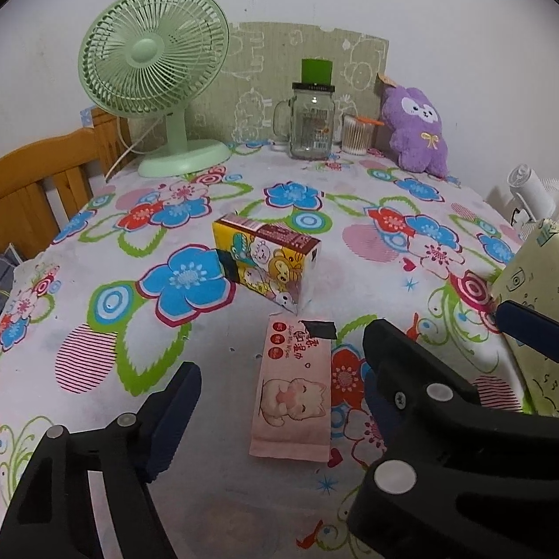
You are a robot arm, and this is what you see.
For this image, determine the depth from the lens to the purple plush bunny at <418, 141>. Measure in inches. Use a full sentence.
The purple plush bunny at <418, 141> lies at roughly 15.8 inches from the camera.
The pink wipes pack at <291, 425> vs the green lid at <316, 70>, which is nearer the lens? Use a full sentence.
Measured from the camera, the closer of the pink wipes pack at <291, 425> and the green lid at <316, 70> is the pink wipes pack.
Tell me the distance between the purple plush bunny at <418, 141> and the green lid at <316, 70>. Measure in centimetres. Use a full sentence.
In the real scene, the purple plush bunny at <418, 141> and the green lid at <316, 70> are separated by 22.9 centimetres, point to point.
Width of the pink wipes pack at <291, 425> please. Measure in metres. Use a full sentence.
In reality, the pink wipes pack at <291, 425> is 0.039 metres wide.
